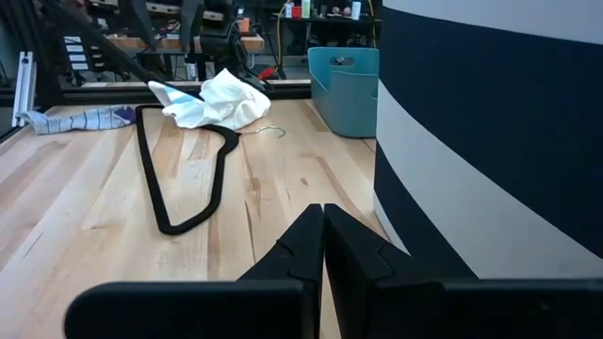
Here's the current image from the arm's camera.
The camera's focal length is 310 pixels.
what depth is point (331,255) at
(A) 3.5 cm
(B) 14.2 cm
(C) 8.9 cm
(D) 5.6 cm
C
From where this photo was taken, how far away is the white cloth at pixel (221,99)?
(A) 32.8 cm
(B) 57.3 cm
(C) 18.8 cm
B
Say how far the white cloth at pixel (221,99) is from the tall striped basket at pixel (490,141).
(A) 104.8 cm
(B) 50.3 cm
B
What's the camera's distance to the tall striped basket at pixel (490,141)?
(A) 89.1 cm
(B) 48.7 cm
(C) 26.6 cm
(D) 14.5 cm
D
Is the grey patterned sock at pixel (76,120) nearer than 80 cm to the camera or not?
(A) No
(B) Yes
B
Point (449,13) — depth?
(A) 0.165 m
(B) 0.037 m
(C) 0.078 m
A
